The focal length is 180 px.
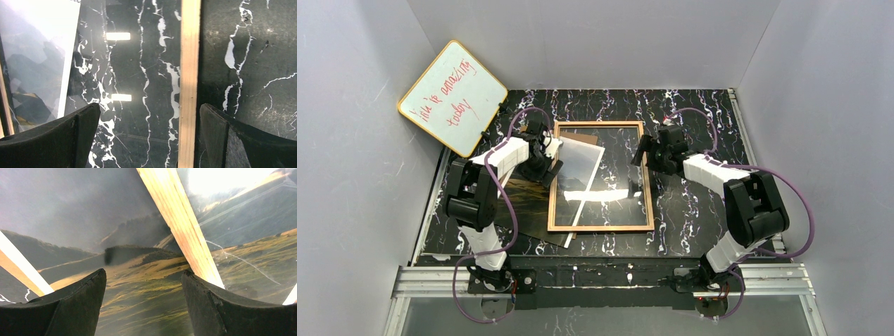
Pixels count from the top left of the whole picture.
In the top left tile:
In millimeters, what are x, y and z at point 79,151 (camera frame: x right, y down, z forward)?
(-43, 42, 113)

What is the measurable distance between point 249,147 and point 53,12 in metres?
0.269

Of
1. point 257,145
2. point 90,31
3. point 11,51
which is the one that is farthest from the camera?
point 11,51

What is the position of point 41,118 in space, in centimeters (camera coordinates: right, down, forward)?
(-17.2, 5.6, 29.7)

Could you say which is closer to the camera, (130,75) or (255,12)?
(255,12)

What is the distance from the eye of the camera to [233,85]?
0.551 ft

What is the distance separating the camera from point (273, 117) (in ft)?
0.520

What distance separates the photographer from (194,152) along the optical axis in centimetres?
19.9

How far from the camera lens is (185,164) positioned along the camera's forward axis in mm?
192

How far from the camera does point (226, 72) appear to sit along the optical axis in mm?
169

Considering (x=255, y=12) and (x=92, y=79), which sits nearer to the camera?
(x=255, y=12)

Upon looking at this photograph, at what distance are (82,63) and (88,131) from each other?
0.138m

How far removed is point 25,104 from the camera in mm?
309

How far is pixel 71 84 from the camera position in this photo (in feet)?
0.854

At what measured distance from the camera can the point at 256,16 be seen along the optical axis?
14.9cm

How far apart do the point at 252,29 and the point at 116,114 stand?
0.180 meters

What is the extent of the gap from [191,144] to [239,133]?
4.41 inches

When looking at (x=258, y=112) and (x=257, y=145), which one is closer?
(x=257, y=145)

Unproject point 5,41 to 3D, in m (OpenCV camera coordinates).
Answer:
(-0.228, -0.068, 0.298)

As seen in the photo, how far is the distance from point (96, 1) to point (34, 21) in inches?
4.33

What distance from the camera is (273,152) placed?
54 mm

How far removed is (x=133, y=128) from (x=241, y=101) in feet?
0.428

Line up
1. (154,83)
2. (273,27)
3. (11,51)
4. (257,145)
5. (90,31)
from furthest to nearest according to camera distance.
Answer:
1. (11,51)
2. (90,31)
3. (154,83)
4. (273,27)
5. (257,145)
